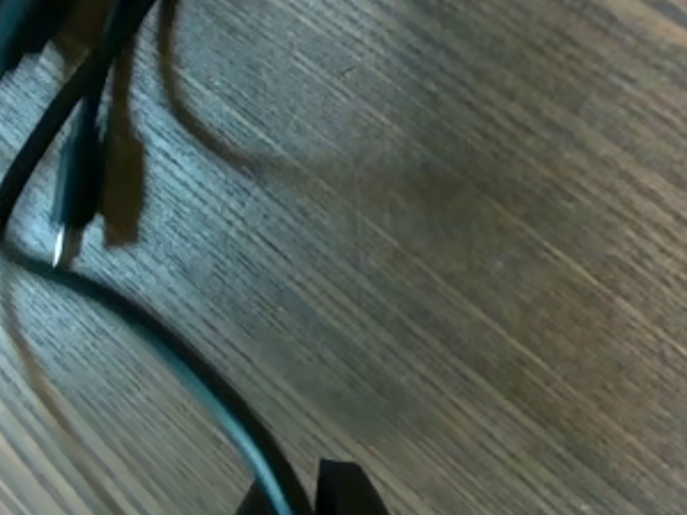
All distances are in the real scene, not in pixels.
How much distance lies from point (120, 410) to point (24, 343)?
0.028 m

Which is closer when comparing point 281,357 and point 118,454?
point 281,357

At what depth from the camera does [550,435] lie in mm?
115

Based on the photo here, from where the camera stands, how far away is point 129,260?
5.63 inches

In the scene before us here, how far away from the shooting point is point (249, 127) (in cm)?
12.6

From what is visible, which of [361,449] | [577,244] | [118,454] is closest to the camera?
[577,244]

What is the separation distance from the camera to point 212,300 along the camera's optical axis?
137mm

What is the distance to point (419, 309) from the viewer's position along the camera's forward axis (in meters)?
0.120

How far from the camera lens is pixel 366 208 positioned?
0.120 m

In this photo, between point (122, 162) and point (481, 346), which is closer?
point (481, 346)

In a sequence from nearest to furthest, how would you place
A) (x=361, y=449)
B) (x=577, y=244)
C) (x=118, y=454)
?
1. (x=577, y=244)
2. (x=361, y=449)
3. (x=118, y=454)

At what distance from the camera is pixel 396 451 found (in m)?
0.127

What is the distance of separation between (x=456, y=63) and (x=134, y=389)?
8.9cm

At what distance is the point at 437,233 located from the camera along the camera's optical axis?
0.381ft

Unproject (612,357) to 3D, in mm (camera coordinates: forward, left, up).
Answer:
(109, -39, -14)

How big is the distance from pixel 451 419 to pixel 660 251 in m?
0.041

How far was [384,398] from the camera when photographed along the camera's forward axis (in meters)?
0.126

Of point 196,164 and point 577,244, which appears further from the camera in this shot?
point 196,164

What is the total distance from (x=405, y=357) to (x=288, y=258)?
26mm

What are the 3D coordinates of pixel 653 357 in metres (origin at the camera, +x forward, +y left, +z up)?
(0.107, -0.044, -0.014)

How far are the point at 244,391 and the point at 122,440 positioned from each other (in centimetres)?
3.3

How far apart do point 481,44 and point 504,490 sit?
0.226 ft

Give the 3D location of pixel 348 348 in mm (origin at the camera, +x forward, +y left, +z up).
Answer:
(127, -1, -15)
